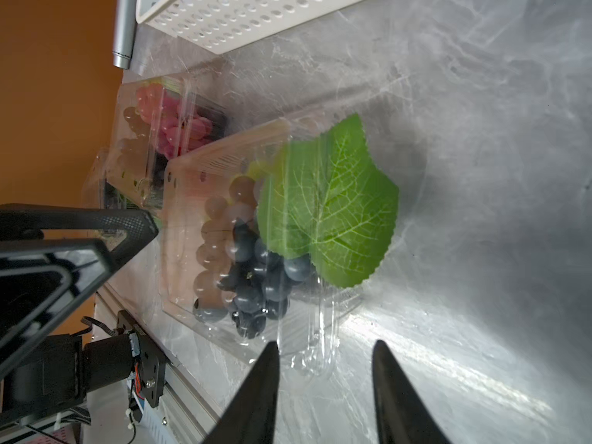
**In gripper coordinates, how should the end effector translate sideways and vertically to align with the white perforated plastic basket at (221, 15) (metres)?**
0.094 m to the left; 0.127 m up

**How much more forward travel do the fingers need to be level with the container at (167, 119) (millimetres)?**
199 mm

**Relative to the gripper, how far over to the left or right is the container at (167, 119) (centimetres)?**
15.6 cm to the left

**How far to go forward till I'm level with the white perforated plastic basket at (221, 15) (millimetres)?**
213 mm

